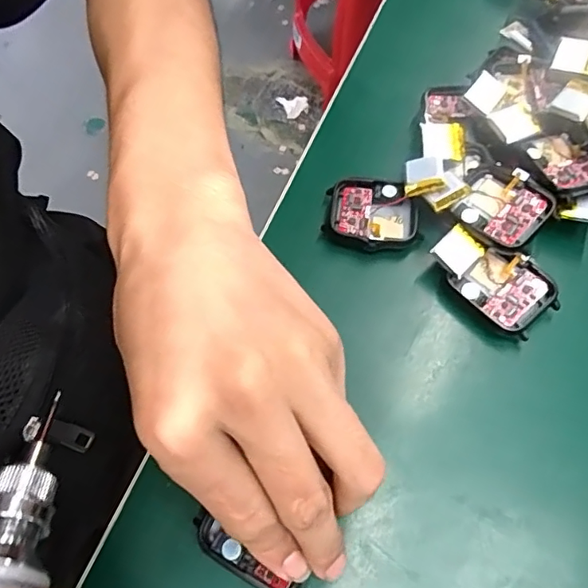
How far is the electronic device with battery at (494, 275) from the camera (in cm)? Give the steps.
Opposite edges: (456, 223), (557, 310)
Actual size ≈ 6.1 cm
Size in the image = sqrt((557 - 456)^2 + (310 - 223)^2) = 133 px
Focal length ≈ 520 px
Distance from the camera = focal length * actual size / size in the image = 520 * 6.1 / 133 = 23.8 cm
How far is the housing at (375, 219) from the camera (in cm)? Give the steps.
Opposite edges: (321, 225), (418, 225)
Actual size ≈ 4.8 cm
Size in the image = 418 - 321 = 97 px
Distance from the camera = focal length * actual size / size in the image = 520 * 4.8 / 97 = 25.7 cm
